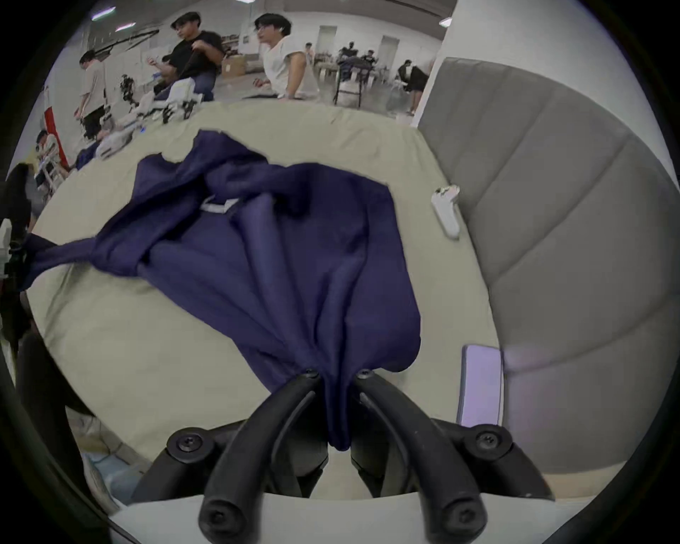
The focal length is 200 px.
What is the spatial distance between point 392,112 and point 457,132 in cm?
313.5

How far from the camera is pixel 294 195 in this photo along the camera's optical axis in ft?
0.872

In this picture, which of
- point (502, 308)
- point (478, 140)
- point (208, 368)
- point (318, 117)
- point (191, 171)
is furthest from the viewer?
point (318, 117)

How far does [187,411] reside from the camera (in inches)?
5.42

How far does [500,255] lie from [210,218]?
45.5cm

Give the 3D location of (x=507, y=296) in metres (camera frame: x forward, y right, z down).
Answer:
(0.244, 0.263, 0.038)

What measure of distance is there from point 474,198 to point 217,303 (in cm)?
48.7

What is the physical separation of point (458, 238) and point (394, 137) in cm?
44.0

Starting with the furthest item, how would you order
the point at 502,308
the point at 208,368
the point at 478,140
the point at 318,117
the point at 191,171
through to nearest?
1. the point at 318,117
2. the point at 478,140
3. the point at 502,308
4. the point at 191,171
5. the point at 208,368

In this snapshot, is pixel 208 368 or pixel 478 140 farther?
pixel 478 140

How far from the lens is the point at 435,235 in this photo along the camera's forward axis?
336mm

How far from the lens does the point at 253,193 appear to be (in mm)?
248

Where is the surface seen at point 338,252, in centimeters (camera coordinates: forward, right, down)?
(25.0, -0.3, -2.5)

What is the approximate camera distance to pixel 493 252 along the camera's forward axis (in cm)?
28.8

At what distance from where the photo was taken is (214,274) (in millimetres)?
192

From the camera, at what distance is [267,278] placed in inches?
7.93

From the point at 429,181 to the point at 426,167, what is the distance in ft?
0.257

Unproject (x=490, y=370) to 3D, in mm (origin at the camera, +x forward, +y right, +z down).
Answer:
(213, 215, 141)

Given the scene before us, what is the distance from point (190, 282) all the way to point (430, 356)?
305 mm

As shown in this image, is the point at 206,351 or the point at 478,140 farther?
the point at 478,140

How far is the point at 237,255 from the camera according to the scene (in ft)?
0.710

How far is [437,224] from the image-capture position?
35.4 centimetres

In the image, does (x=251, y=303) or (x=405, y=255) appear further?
(x=405, y=255)
